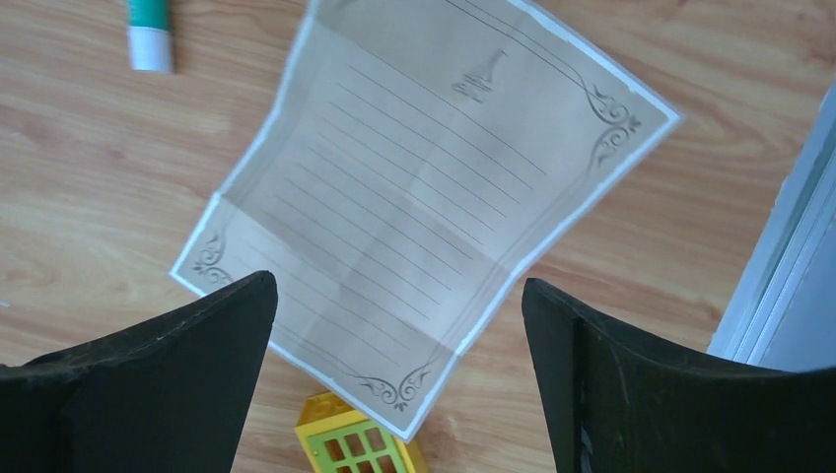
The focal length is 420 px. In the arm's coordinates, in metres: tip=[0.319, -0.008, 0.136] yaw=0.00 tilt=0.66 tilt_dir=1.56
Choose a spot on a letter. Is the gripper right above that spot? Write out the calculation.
Letter: at (424, 188)
Spot straight below the gripper: (405, 220)
Gap right in the image ≈ 0.012 m
Gap up in the image ≈ 0.020 m
Image right, in the arm's axes = (cos(yaw), sin(yaw)) = (cos(0.00), sin(0.00)) = (1.000, 0.000)
Image up, in the arm's axes = (-sin(yaw), cos(yaw)) = (0.000, 1.000)
Move = gap right × image right + gap up × image up = 0.012 × (1.000, 0.000) + 0.020 × (0.000, 1.000) = (0.012, 0.020) m
Target = tip + move = (0.319, -0.008) + (0.012, 0.020) = (0.331, 0.012) m
Distance to move = √(0.012² + 0.020²) = 0.023 m
Lined up (within 0.02 m)? 0.023 ≥ 0.02, so no
